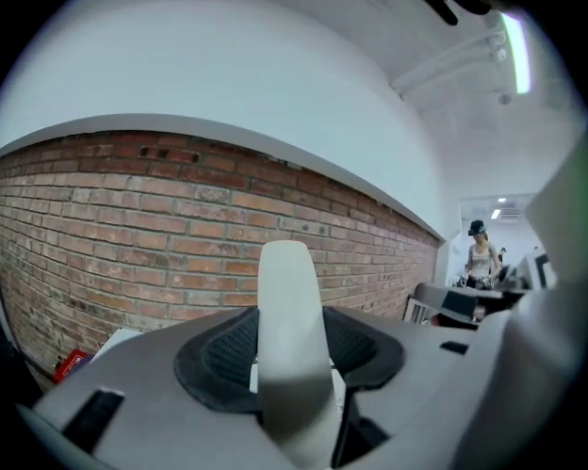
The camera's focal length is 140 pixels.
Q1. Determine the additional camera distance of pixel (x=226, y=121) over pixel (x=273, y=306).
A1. Approximately 21.1 centimeters

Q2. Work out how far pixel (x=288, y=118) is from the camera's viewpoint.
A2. Approximately 38.7 centimeters

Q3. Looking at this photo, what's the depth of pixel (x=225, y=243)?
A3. Approximately 44.6 centimeters

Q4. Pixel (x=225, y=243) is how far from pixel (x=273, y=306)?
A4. Approximately 41.3 centimeters

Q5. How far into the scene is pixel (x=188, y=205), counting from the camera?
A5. Approximately 39.0 centimeters

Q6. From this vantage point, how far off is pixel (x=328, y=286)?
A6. Approximately 64.7 centimeters

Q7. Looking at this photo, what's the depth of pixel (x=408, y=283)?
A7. Approximately 111.9 centimeters

